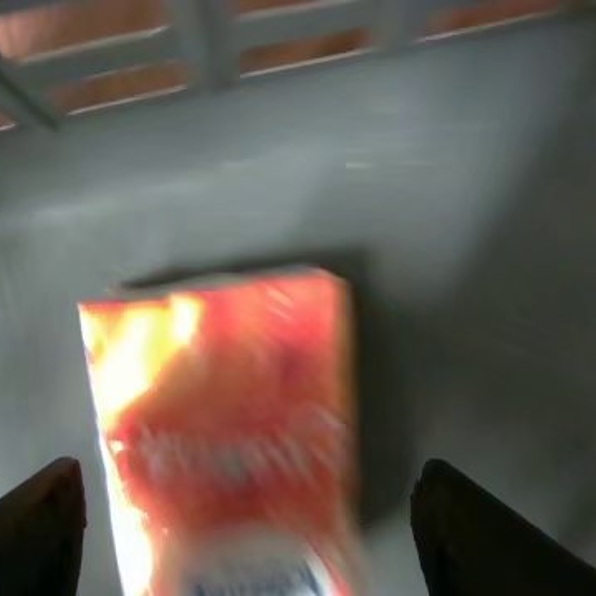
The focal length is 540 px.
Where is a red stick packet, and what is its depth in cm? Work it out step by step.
Position in the image: (219, 361)
Edge pixels: (105, 458), (351, 429)
Size in the image = √((351 - 105)² + (458 - 429)²) = 248 px
Real size ≈ 4.9 cm
Distance = focal length × real size / size in the image = 540 × 4.9 / 248 = 10.7 cm
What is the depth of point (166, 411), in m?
0.105
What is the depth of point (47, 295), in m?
0.135
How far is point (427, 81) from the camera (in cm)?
12.5
